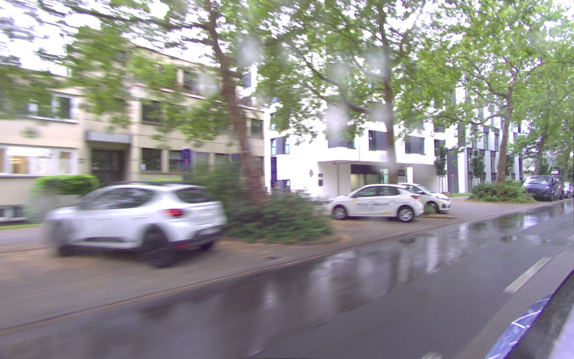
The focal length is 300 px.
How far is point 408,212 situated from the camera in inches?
447

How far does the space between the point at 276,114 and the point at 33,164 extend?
13.2 m

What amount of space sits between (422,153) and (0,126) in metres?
37.9

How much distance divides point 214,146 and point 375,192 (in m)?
12.4

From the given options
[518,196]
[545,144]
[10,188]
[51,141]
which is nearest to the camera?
[10,188]

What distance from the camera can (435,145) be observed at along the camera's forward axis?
3818cm

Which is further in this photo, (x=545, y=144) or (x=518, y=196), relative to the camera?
(x=545, y=144)

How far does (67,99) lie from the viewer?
1711cm

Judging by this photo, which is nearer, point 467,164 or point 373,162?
point 373,162

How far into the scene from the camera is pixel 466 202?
832 inches

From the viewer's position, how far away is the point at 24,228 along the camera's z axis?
1034 cm

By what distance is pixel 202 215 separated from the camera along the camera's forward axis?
5924 mm

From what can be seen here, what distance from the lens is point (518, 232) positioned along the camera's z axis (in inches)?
355

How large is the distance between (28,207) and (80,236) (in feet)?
28.8

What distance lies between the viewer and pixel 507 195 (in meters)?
21.9

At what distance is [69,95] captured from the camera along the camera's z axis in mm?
15862

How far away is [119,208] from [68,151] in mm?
12879

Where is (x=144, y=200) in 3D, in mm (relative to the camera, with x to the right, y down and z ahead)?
(-2761, 465, 5902)

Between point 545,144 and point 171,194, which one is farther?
point 545,144

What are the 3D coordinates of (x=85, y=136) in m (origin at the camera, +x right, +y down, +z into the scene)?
(-10.77, -2.07, 16.14)

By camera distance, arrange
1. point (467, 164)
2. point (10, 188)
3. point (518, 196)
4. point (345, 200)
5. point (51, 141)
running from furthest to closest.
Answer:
point (467, 164)
point (518, 196)
point (51, 141)
point (10, 188)
point (345, 200)

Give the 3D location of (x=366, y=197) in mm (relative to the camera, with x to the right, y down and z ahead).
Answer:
(3346, 824, 11983)

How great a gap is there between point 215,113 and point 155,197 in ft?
26.8
